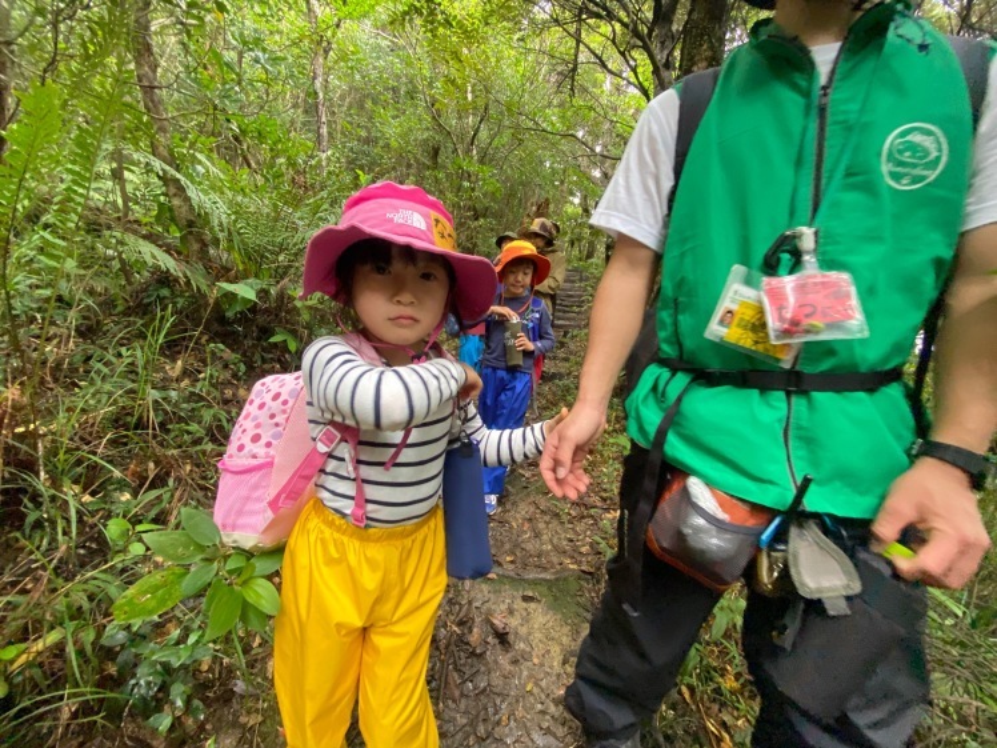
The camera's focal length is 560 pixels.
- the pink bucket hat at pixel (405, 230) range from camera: 72 cm
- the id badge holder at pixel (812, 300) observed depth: 57 cm
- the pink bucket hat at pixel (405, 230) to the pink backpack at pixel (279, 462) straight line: 36 cm
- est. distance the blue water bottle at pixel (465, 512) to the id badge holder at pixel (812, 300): 54 cm
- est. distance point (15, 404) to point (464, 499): 92 cm
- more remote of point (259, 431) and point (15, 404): point (15, 404)
